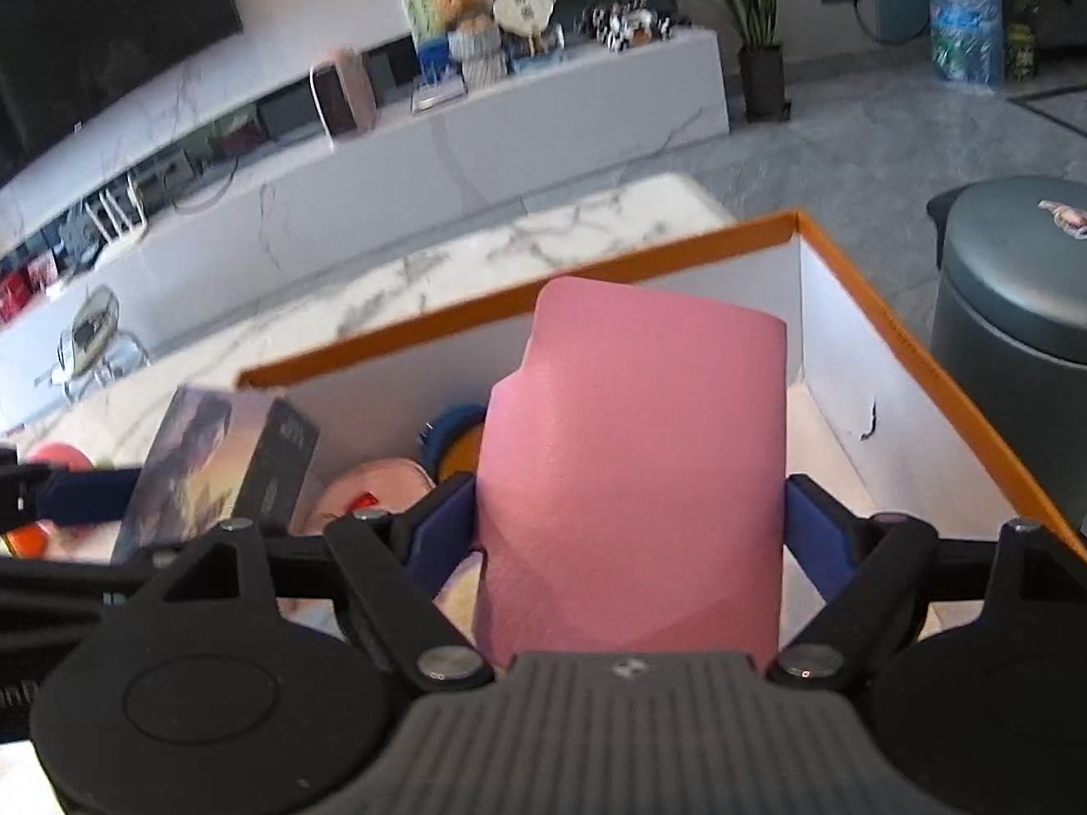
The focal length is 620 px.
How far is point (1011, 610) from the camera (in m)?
0.060
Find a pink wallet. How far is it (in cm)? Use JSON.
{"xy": [632, 458], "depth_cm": 12.3}
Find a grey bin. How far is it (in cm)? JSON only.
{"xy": [1064, 291], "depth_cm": 37.4}
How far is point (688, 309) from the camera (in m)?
0.141
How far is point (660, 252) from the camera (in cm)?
27.7
